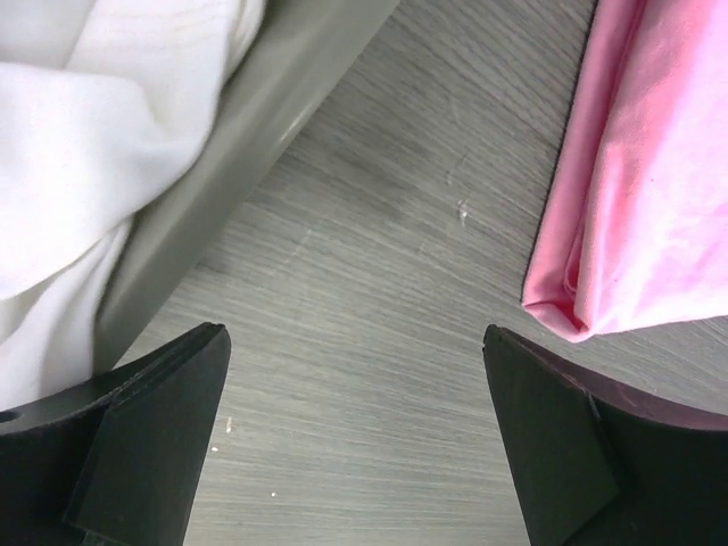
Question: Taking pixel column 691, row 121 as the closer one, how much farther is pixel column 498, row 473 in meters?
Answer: 0.160 m

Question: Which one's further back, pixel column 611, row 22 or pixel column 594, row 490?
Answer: pixel column 611, row 22

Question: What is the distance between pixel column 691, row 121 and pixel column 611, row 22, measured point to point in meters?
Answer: 0.044 m

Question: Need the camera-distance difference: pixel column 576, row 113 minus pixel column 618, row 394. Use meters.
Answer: 0.083 m

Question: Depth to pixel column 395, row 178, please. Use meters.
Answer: 0.167 m

